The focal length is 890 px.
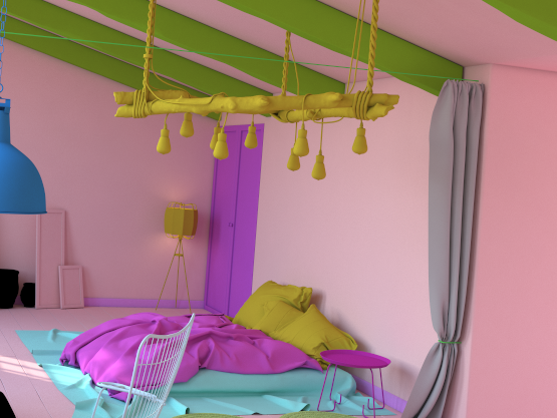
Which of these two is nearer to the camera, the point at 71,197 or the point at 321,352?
the point at 321,352

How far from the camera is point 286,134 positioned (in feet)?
33.9

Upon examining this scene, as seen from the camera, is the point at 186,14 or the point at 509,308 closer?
the point at 509,308

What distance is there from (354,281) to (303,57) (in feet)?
7.25

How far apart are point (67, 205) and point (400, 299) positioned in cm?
542

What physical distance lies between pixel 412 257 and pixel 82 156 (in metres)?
5.52

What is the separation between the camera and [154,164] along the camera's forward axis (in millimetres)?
12131

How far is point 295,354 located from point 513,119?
289cm

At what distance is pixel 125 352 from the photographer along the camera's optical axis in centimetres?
774

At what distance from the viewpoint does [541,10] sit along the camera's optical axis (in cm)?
503

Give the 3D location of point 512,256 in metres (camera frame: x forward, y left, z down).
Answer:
(7.16, -1.81, 0.36)

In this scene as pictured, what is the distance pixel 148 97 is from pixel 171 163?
607 centimetres

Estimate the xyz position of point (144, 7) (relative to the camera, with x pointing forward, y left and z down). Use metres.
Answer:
(8.18, 1.26, -1.89)

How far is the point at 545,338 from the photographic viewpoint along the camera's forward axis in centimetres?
734

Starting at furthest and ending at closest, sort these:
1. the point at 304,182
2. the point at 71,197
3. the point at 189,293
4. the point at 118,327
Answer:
the point at 189,293, the point at 71,197, the point at 304,182, the point at 118,327

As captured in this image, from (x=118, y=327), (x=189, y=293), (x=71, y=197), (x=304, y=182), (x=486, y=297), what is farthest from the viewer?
(x=189, y=293)

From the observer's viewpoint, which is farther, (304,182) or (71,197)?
(71,197)

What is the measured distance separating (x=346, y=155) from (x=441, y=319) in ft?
8.00

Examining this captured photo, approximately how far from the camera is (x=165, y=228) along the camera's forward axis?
1199cm

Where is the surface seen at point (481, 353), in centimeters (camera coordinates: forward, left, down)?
(710, -155, 111)

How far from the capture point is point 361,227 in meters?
8.65

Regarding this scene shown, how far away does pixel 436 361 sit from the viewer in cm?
715

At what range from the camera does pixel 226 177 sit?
12081 mm
